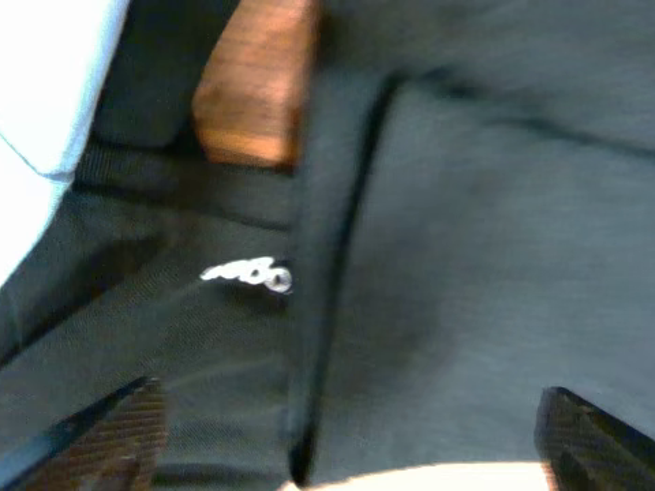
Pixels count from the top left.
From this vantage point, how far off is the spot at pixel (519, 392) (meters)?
0.172
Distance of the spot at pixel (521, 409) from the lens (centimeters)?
17.7
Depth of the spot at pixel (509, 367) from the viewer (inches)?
6.6
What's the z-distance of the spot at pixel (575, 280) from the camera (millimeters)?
151
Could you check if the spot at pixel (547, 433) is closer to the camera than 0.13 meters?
Yes.
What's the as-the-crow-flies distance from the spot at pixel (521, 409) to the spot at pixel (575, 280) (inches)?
2.4
